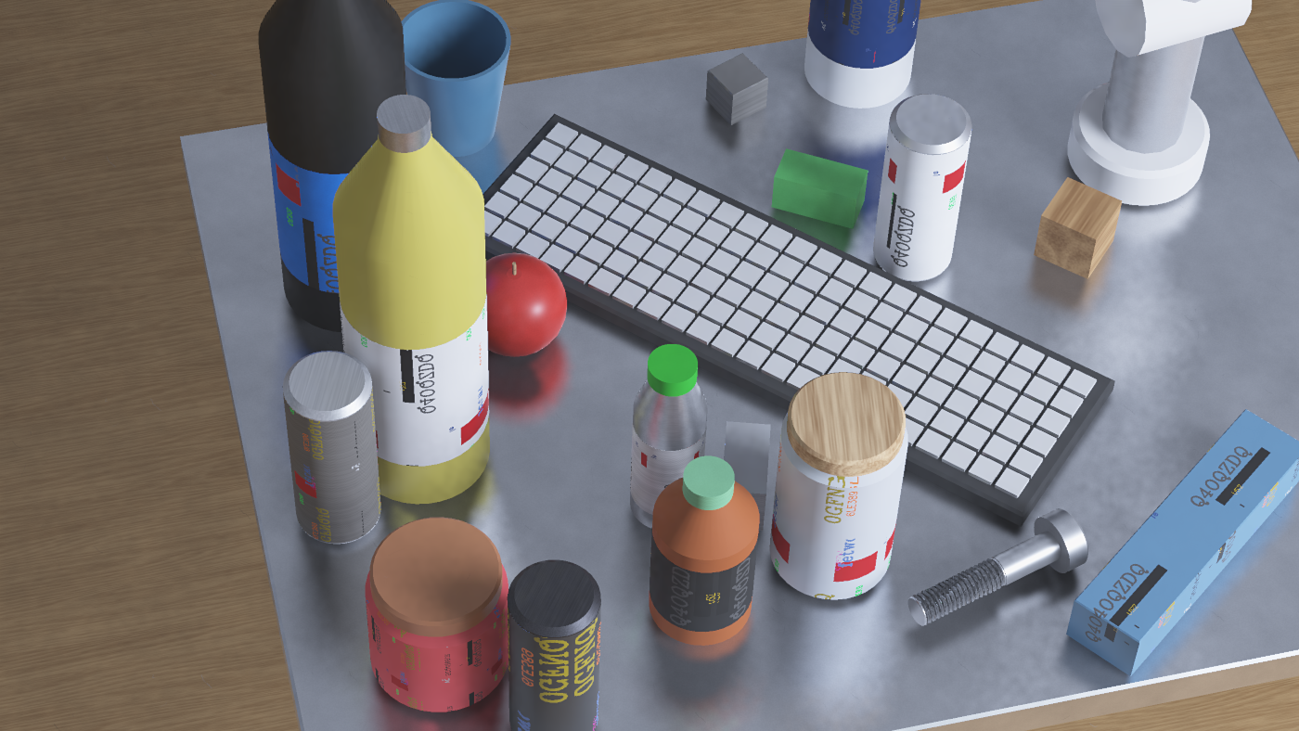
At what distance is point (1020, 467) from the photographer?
6.381ft

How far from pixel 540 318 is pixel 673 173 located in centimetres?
18.2

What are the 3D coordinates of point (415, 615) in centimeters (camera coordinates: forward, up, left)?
(176.9, -14.4, 13.5)

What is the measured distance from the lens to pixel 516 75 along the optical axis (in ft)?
9.92

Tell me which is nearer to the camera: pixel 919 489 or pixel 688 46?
pixel 919 489

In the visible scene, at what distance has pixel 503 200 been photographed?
207.3 cm

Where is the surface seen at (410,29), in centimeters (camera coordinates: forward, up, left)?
(208.7, 22.8, 16.2)

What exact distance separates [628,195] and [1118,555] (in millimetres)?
430

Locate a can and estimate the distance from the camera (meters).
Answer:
(554,647), 1.729 meters

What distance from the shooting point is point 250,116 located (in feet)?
9.78

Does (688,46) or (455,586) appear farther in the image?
(688,46)

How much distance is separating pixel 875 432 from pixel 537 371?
291 millimetres

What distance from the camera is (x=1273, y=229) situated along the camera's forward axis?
2.10 m

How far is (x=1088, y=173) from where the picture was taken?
6.905ft

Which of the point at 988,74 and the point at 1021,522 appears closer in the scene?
the point at 1021,522

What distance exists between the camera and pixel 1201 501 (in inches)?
75.02

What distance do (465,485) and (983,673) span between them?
346 millimetres

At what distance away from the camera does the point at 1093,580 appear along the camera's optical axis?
186.6cm
